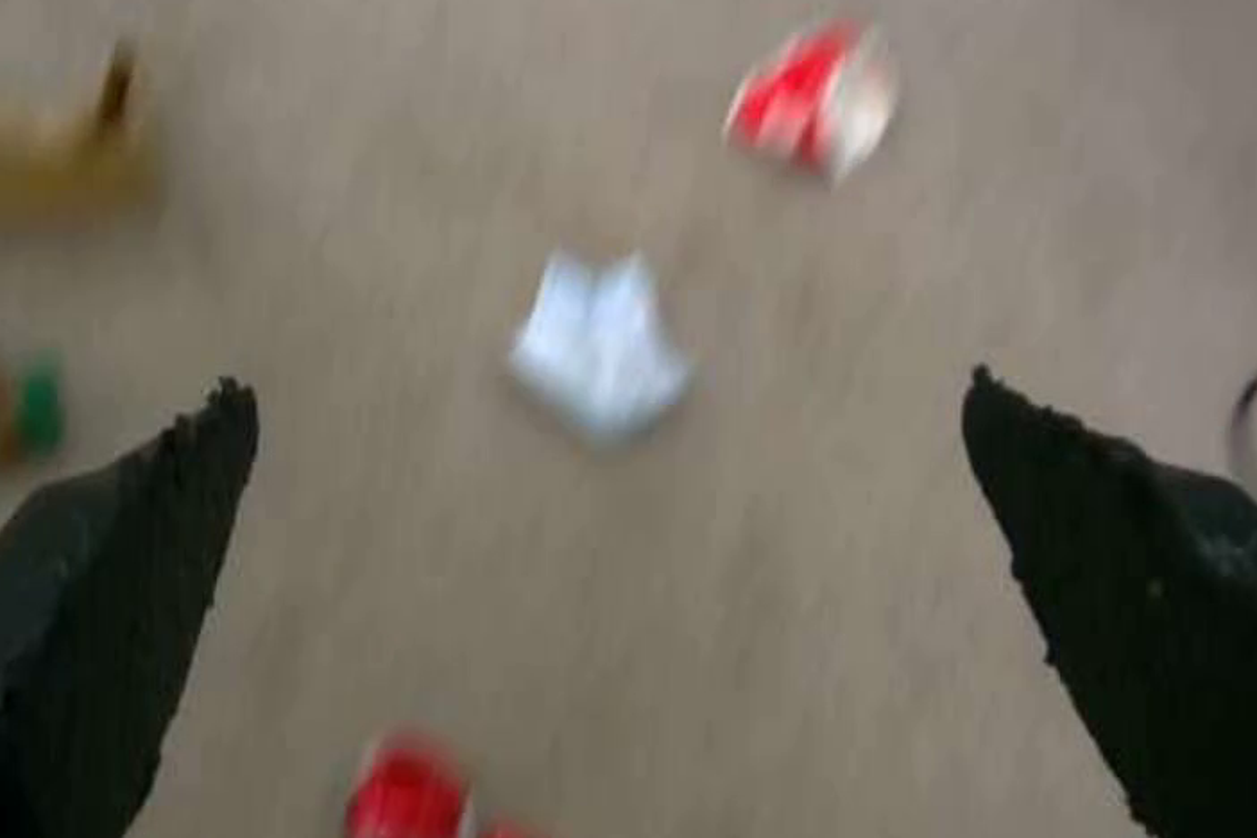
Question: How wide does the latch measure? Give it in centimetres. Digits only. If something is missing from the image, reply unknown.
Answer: unknown

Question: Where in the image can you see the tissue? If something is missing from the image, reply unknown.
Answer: (598, 350)

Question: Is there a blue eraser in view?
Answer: No

